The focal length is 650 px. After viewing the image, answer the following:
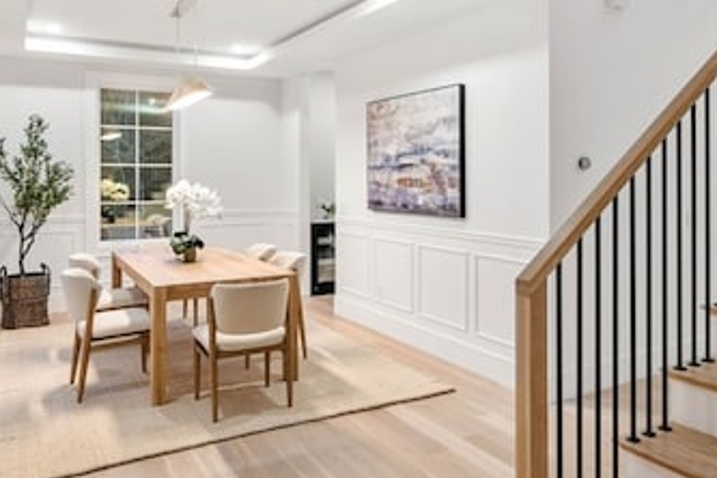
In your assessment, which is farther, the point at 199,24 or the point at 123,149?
the point at 123,149

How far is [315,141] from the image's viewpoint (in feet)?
25.0

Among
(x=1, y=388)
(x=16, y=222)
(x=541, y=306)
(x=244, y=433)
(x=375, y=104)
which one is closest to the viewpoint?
(x=541, y=306)

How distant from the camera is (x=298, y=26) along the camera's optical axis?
563 cm

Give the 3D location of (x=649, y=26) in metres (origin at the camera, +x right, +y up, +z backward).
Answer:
(1.88, 1.37, -3.88)

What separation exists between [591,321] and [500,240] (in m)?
0.76

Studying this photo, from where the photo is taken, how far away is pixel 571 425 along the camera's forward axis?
3.38 meters

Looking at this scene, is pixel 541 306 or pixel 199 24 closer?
pixel 541 306

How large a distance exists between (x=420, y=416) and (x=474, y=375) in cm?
81

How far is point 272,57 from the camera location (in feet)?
21.2

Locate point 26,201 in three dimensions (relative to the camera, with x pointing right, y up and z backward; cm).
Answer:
(-289, 37, -622)

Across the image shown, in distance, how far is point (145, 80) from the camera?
715cm

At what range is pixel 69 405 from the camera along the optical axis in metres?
4.06

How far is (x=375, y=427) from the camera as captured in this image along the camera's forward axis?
3559 millimetres

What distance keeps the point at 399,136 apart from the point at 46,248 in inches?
154

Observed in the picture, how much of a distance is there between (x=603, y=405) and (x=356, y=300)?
8.92 ft

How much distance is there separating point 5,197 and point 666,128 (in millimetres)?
6296

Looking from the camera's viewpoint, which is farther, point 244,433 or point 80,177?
point 80,177

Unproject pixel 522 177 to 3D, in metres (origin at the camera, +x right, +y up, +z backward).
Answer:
(1.03, 0.39, -3.94)

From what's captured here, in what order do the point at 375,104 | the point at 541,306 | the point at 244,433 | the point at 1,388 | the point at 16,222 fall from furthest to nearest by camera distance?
the point at 16,222, the point at 375,104, the point at 1,388, the point at 244,433, the point at 541,306

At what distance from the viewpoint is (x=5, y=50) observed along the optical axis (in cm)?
633

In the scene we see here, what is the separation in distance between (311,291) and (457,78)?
3.71 m

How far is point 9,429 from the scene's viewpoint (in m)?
3.75
